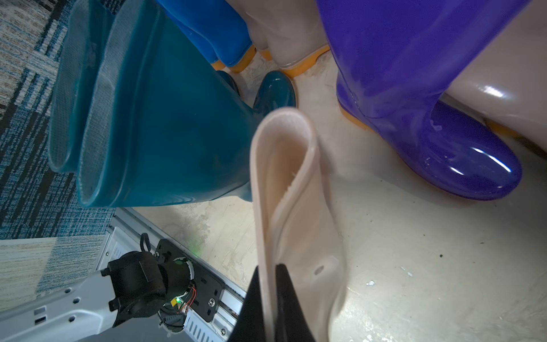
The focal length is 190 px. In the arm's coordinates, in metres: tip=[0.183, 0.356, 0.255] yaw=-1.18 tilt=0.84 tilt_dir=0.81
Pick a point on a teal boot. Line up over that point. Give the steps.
Teal boot: at (171, 126)
Going straight down, the gripper lands at: (333, 246)
Gap right in the image: about -0.100 m
Gap up in the image: about 0.103 m
Image right, in the arm's axes = (cos(yaw), sin(yaw)) = (cos(-1.18), sin(-1.18)) = (0.381, -0.925)
Image up, in the arm's axes = (-sin(yaw), cos(yaw)) = (0.925, 0.381)
Move = gap right * image right + gap up * image up = -0.100 * (0.381, -0.925) + 0.103 * (0.925, 0.381) = (0.057, 0.132) m
Goal = tip + move = (0.183, 0.356) + (0.057, 0.132) = (0.240, 0.488) m
Length of the move = sqrt(0.057^2 + 0.132^2) = 0.144 m
Lined up before moving (within 0.02 m)? 0.144 >= 0.02, so no
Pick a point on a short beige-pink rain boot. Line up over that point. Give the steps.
Short beige-pink rain boot: at (283, 23)
Going straight down, the gripper lands at: (333, 246)
Gap right in the image: about -0.035 m
Gap up in the image: about 0.314 m
Image right, in the arm's axes = (cos(yaw), sin(yaw)) = (cos(-1.18), sin(-1.18)) = (0.381, -0.925)
Image up, in the arm's axes = (-sin(yaw), cos(yaw)) = (0.925, 0.381)
Move = gap right * image right + gap up * image up = -0.035 * (0.381, -0.925) + 0.314 * (0.925, 0.381) = (0.277, 0.152) m
Goal = tip + move = (0.183, 0.356) + (0.277, 0.152) = (0.460, 0.508) m
Length of the move = sqrt(0.277^2 + 0.152^2) = 0.316 m
Lined up before moving (within 0.02 m)? 0.316 >= 0.02, so no
